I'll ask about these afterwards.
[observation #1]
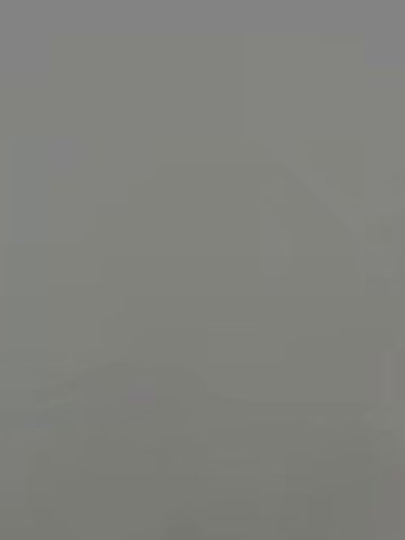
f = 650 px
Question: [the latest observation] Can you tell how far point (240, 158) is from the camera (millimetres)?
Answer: Approximately 278 millimeters.

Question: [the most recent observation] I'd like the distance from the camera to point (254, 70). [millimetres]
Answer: 278 millimeters or so.

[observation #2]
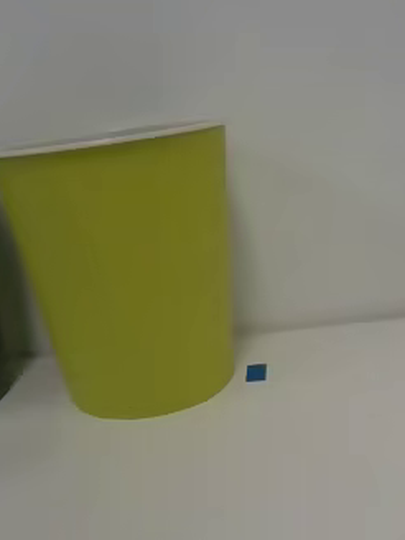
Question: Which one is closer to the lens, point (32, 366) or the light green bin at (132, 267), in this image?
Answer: The light green bin at (132, 267).

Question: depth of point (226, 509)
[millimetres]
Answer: About 404 millimeters from the camera.

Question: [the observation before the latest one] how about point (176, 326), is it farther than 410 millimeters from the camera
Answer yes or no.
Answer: no

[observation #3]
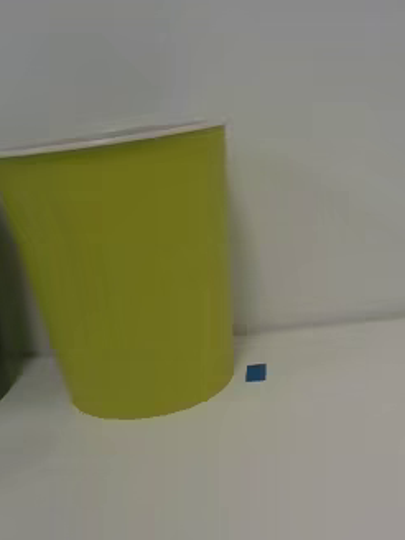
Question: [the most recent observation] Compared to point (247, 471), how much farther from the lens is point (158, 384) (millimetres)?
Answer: 96 millimeters, approximately.

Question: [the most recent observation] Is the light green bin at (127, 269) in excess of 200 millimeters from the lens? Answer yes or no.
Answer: yes

